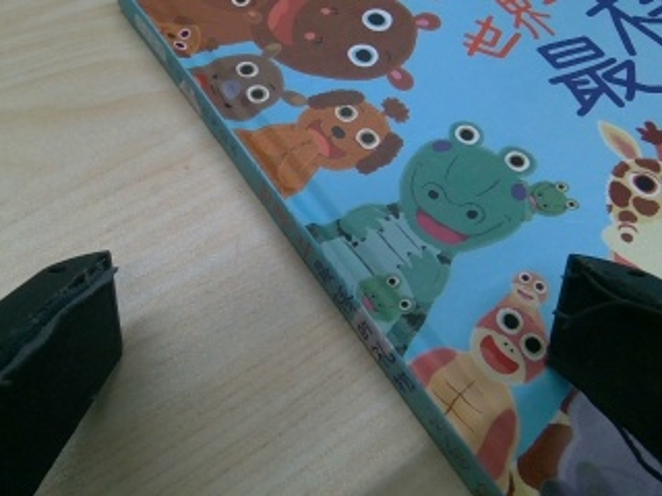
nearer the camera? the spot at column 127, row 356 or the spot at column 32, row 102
The spot at column 127, row 356.
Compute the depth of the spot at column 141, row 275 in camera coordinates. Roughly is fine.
About 105 millimetres.
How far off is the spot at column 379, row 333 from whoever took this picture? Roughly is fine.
About 101 millimetres.
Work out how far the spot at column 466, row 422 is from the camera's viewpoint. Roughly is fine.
About 91 millimetres.
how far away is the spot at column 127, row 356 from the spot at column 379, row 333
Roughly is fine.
About 56 millimetres.
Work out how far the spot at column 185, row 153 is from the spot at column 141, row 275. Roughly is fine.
About 38 millimetres.
